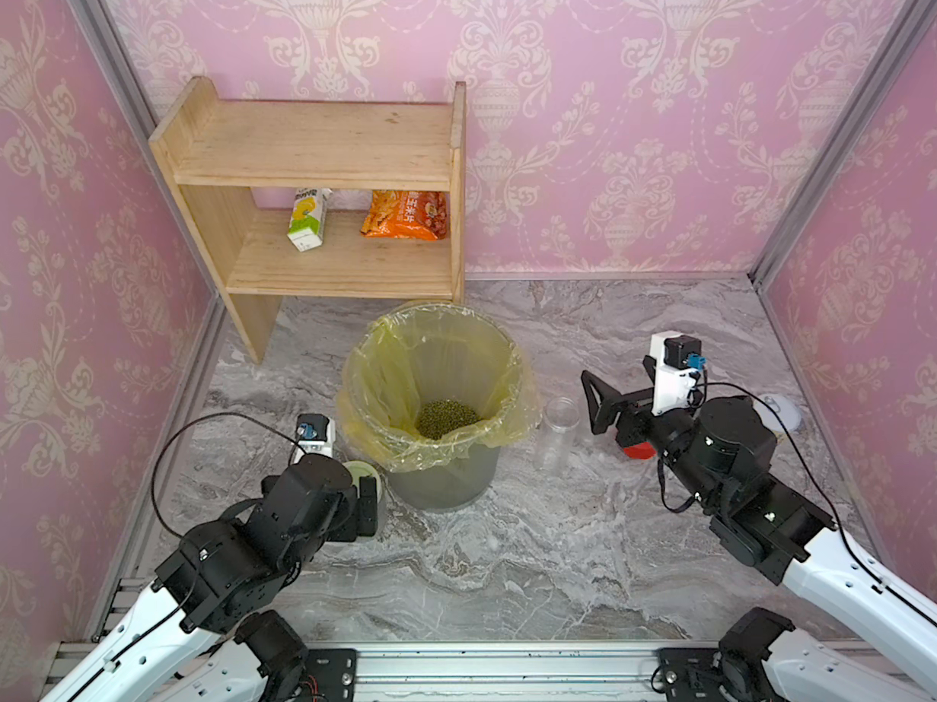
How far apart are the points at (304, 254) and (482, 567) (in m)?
0.58
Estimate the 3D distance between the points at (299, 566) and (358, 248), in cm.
57.0
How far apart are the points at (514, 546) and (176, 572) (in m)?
0.52
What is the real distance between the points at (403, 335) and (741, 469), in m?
0.47
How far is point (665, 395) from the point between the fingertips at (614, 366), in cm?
11.0
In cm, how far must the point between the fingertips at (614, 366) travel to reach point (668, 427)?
12.3
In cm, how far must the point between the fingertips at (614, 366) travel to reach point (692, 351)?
14.2
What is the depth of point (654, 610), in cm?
81.0
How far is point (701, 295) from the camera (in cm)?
120.2
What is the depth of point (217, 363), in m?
1.10
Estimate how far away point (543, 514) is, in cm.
89.9
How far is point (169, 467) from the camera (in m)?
0.98
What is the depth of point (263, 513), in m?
0.53
